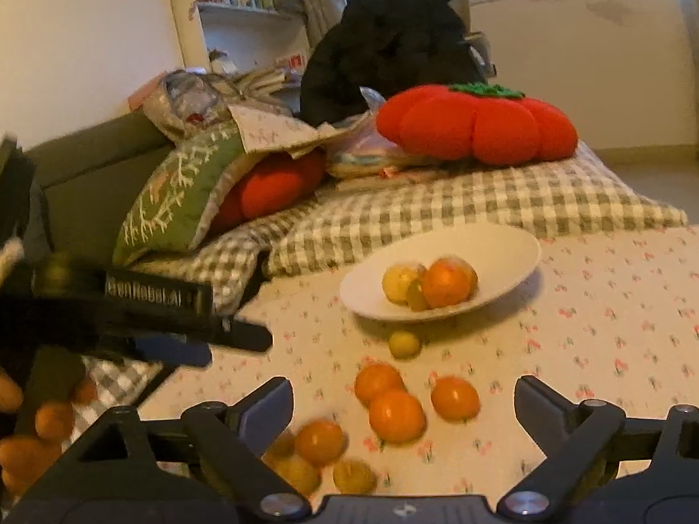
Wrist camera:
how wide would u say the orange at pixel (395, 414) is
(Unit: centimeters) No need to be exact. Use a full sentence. The span of the orange at pixel (395, 414) from edge to edge is 4 centimetres.
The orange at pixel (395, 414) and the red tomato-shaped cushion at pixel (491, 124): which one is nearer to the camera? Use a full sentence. The nearer to the camera, of the orange at pixel (395, 414) and the red tomato-shaped cushion at pixel (491, 124), is the orange.
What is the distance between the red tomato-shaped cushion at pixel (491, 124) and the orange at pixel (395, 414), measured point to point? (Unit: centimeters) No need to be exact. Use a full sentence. Going straight from the red tomato-shaped cushion at pixel (491, 124) to the orange at pixel (395, 414) covers 50 centimetres.
